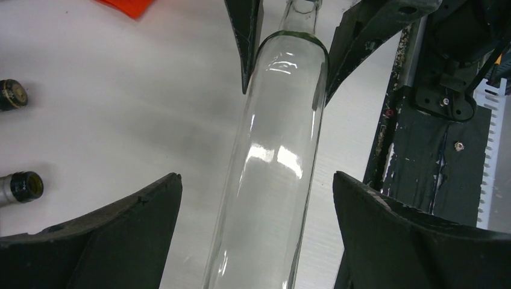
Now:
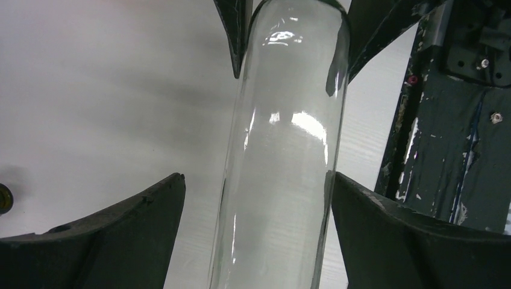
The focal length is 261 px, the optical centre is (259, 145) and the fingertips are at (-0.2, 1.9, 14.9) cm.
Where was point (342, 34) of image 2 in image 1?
[323, 65]
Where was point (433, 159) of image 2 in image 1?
[408, 179]
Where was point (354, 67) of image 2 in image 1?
[331, 87]
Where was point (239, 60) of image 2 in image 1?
[247, 79]
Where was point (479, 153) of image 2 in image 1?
[447, 176]
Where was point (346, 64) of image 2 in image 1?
[325, 85]
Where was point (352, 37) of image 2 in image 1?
[329, 66]
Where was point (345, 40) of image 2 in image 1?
[325, 69]
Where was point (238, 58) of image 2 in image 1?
[247, 77]
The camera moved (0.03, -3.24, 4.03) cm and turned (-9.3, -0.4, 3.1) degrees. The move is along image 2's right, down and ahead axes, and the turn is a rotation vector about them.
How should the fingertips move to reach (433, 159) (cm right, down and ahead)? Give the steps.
Match in image 1: (408, 179)
Lens distortion: small
Corrected for the turn = (408, 179) rotated by (9.3, 0.4, -3.1) degrees = (410, 128)
Parallax in y = 128 - 159 = -31 px
Pixels from centre = 128 - 145 = -17 px
Depth = (focal length · move down - pixels from centre · move ahead) / parallax = (261 · (-3.24) - (-17) · 4.03) / (-31) = (-845.64 - (-68.51)) / (-31) = -777.13 / (-31) = 25.1 cm
Right of the camera ≈ 16.9 cm
Down from the camera ≈ 1.4 cm
Offset = (right, down, depth) - fingertips = (16.9, 1.4, 25.1) - (-0.2, 1.9, 14.9) = (17.1, -0.5, 10.2) cm
Between the fingers? no
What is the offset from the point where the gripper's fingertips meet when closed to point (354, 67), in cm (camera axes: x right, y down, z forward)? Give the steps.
Match in image 1: (331, 87)
Lens distortion: small
Corrected for the turn = (331, 87) rotated by (9.3, 0.4, -3.1) degrees = (332, 36)
Parallax in y = 36 - 67 = -31 px
Pixels from centre = 36 - 145 = -109 px
Depth = (focal length · move down - pixels from centre · move ahead) / parallax = (261 · (-3.24) - (-109) · 4.03) / (-31) = (-845.64 - (-439.27)) / (-31) = -406.37 / (-31) = 13.1 cm
Right of the camera = (x - centre x) · depth / focal length = (354 - 259) · 13.1 / 261 = 4.8 cm
Down from the camera = (y - centre y) · depth / focal length = (67 - 145) · 13.1 / 261 = -3.9 cm
Offset = (right, down, depth) - fingertips = (4.8, -3.9, 13.1) - (-0.2, 1.9, 14.9) = (5.0, -5.8, -1.8) cm
Between the fingers? no
